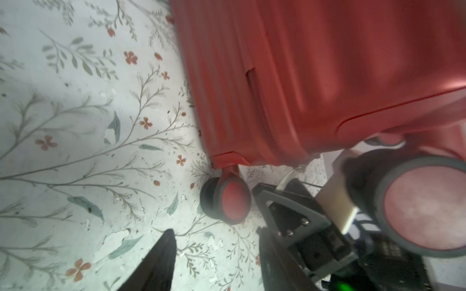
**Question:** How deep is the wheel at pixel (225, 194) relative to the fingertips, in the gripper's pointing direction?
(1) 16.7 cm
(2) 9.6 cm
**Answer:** (2) 9.6 cm

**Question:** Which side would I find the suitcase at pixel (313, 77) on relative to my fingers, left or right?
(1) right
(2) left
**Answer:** (1) right

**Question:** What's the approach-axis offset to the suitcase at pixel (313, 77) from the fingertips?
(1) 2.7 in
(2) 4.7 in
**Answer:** (1) 2.7 in

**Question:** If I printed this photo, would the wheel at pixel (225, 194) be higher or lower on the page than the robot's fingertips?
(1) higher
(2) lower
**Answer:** (1) higher

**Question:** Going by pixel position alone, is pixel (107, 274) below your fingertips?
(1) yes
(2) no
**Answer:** (1) yes

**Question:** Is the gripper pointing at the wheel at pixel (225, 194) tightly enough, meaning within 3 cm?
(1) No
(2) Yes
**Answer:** (1) No

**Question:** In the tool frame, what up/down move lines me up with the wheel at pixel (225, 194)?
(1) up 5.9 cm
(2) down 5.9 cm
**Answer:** (2) down 5.9 cm

